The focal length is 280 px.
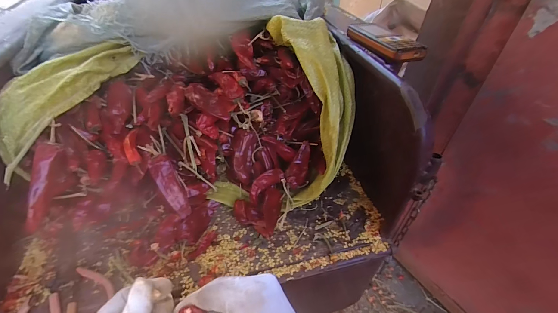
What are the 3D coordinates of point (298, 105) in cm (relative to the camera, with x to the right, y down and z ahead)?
(3.6, -9.5, 51.9)

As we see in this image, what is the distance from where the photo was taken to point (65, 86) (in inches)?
14.74

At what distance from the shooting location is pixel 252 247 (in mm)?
416

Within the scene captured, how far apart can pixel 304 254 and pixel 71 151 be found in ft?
1.154

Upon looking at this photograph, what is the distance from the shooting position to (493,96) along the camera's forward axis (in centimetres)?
51.6

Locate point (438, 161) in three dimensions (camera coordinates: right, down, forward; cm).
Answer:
(19.3, 0.5, 33.8)

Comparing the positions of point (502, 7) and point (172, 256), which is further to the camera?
point (502, 7)

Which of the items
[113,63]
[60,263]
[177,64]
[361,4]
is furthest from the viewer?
[361,4]

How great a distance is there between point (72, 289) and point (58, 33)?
0.389 metres

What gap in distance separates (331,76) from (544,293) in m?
0.600

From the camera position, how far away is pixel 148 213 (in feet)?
1.467

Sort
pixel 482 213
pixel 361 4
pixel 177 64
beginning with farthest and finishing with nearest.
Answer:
pixel 361 4 > pixel 482 213 > pixel 177 64

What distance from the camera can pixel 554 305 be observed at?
0.532 m

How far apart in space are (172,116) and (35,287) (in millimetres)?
295

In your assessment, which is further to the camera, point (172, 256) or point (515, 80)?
point (515, 80)

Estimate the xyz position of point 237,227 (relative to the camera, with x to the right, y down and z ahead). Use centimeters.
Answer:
(-6.7, 11.4, 44.4)

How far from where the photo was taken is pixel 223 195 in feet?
1.557

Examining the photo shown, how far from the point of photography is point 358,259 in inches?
16.27

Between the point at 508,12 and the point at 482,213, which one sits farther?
the point at 482,213

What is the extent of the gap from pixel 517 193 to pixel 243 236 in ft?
1.692

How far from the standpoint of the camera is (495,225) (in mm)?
599

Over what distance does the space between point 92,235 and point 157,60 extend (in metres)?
0.310

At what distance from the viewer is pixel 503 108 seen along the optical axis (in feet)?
1.667
